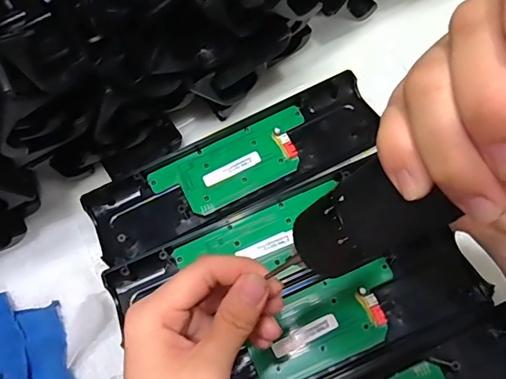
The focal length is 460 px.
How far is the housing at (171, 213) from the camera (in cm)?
37.7
